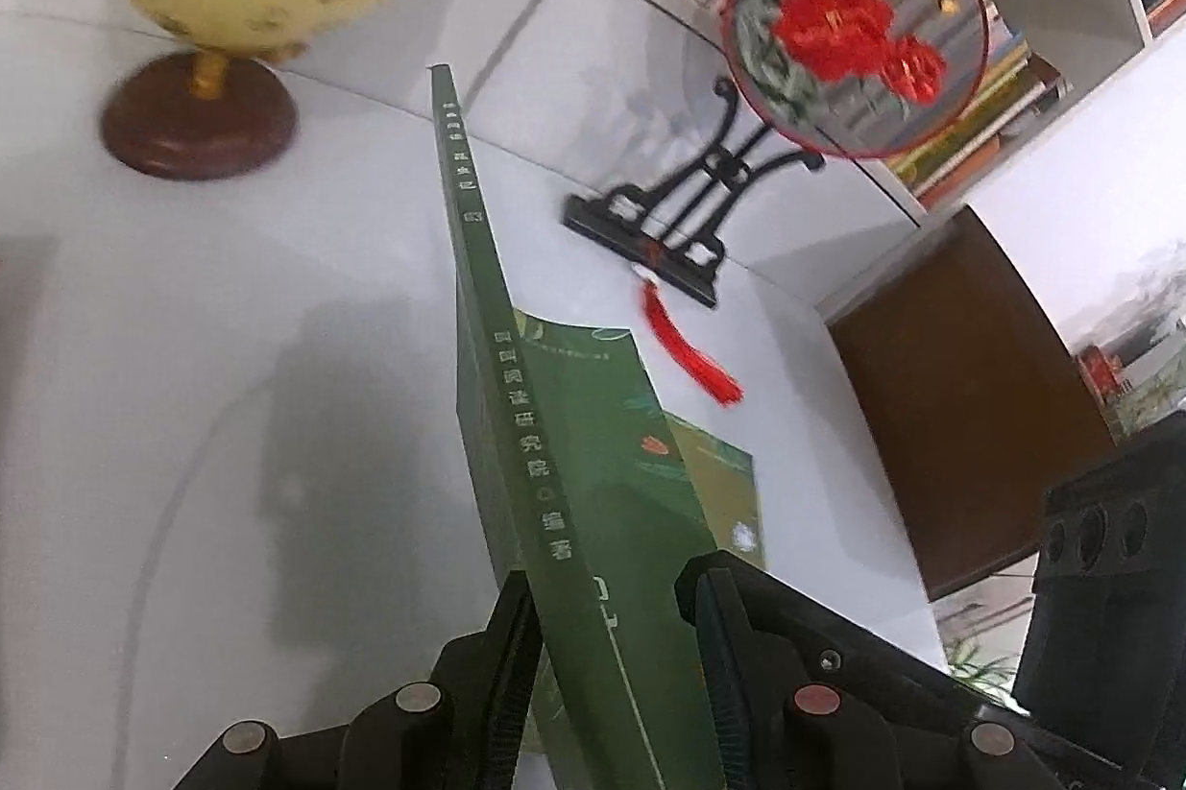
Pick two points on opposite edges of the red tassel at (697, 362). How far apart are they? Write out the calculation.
Physical size: about 10.7 cm
Endpoints: (642, 296), (732, 403)
Size in the image = sqrt((732 - 642)^2 + (403 - 296)^2) = 140 px
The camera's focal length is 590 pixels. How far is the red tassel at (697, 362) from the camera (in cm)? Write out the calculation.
Depth = focal length * physical size / size in the image = 590 * 10.7 / 140 = 45.1 cm
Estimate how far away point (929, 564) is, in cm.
53.6
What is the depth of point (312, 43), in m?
0.322
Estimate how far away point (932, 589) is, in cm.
53.0
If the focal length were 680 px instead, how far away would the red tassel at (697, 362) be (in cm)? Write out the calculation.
Depth = focal length * physical size / size in the image = 680 * 10.7 / 140 = 52.0 cm
